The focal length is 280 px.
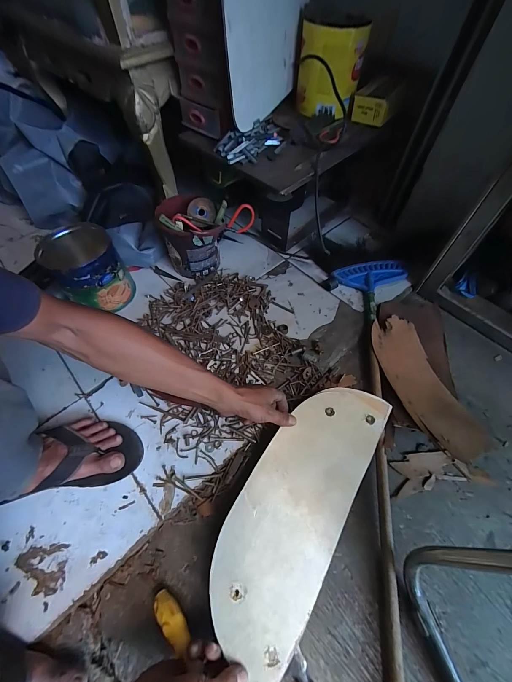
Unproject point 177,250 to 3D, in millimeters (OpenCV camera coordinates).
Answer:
(-185, -214, 654)

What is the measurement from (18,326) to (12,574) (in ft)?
1.362

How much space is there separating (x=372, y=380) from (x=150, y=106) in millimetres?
741

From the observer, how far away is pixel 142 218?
75.7 centimetres

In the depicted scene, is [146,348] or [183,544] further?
[183,544]

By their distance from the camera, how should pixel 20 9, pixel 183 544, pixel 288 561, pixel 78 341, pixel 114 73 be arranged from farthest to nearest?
pixel 20 9 → pixel 114 73 → pixel 183 544 → pixel 288 561 → pixel 78 341

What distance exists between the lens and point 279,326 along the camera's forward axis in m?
0.649

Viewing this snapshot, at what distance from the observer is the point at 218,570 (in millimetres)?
397

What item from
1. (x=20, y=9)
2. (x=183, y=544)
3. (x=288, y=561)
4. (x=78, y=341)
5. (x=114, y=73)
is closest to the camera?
(x=78, y=341)

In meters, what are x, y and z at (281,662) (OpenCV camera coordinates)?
(0.033, 0.406, 0.348)

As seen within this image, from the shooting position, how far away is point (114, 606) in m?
0.416

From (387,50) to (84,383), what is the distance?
101.3 centimetres

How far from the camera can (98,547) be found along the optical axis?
44.0cm

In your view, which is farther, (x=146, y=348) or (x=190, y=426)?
(x=190, y=426)

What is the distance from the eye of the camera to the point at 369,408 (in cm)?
51.7

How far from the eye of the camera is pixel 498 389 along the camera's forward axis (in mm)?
597

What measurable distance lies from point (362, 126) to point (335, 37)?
0.580ft

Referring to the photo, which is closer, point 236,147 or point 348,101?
point 236,147

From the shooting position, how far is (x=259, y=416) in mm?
446

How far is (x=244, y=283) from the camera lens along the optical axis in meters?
0.714

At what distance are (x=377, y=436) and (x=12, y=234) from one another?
3.613 feet

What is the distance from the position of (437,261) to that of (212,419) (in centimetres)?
62.5

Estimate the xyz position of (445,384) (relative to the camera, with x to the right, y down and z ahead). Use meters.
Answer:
(0.412, 0.094, 0.601)
